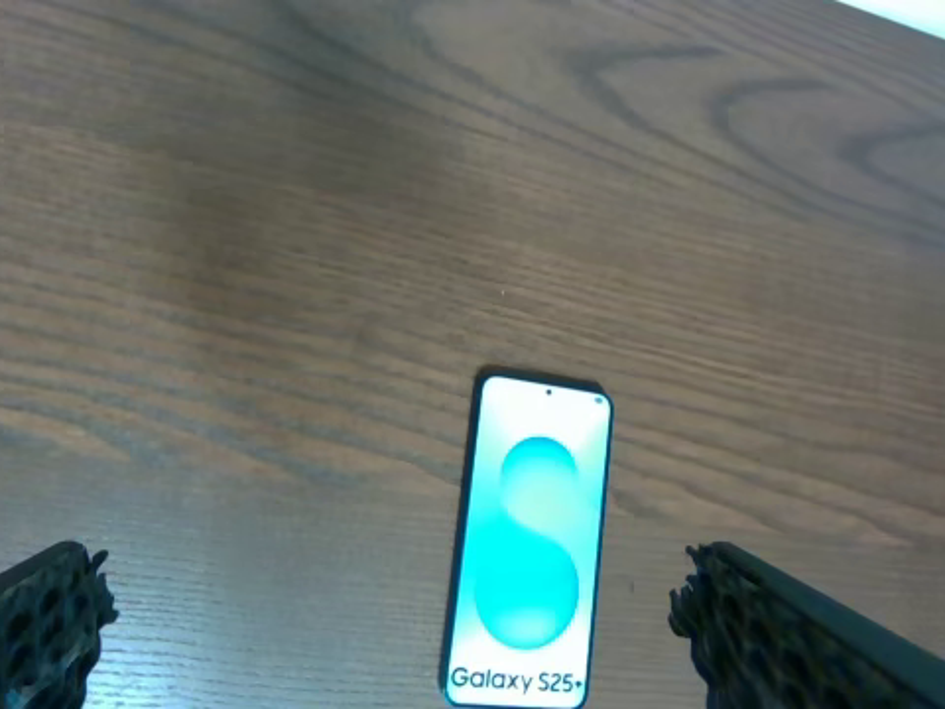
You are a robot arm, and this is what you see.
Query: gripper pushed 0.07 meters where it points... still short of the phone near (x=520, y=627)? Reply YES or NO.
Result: YES
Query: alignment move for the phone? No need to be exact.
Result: right by 0.06 meters, down by 0.18 meters
